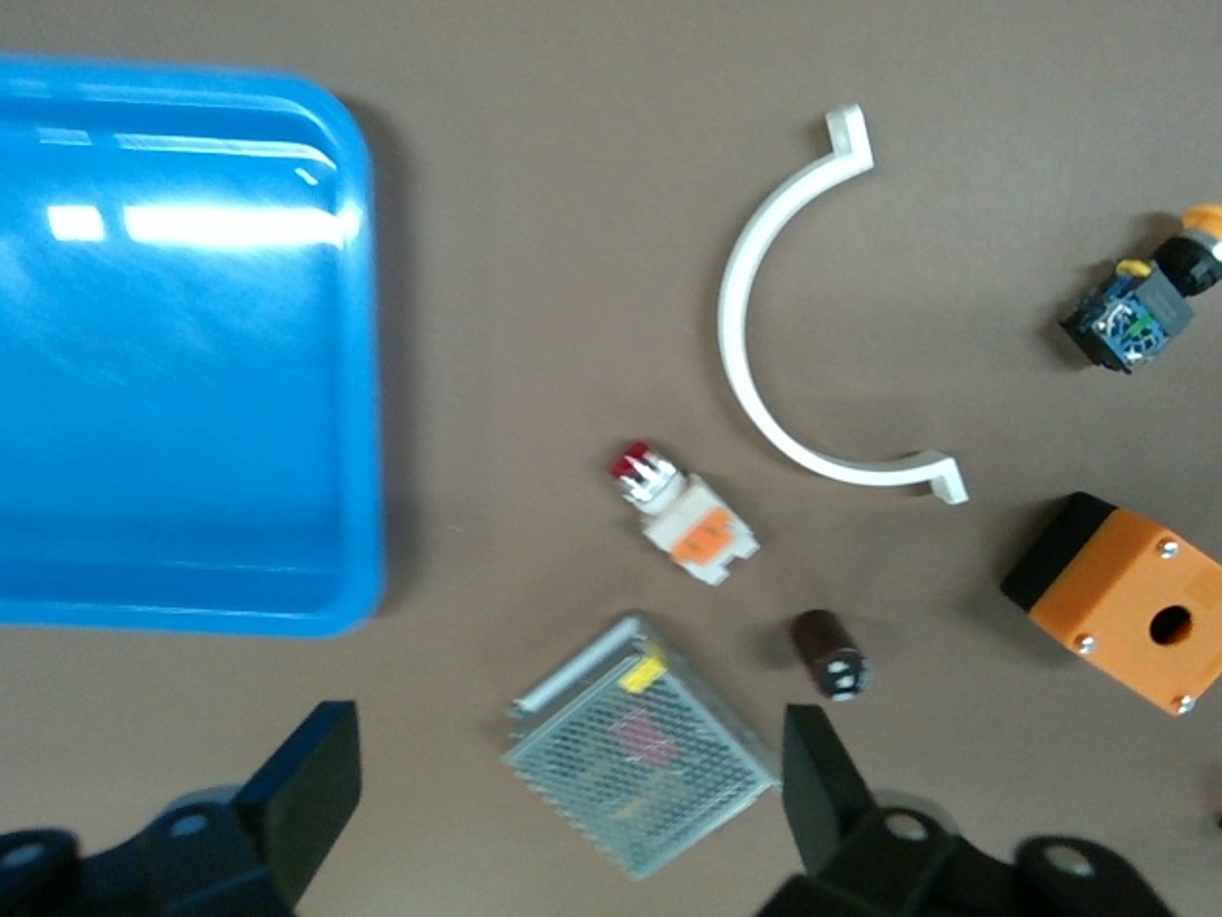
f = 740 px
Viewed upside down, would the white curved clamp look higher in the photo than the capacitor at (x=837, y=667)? no
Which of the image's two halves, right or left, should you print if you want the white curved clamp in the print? right
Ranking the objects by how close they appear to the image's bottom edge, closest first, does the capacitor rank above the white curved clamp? yes
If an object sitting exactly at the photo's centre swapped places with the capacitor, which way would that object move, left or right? right
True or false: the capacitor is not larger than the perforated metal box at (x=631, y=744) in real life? true
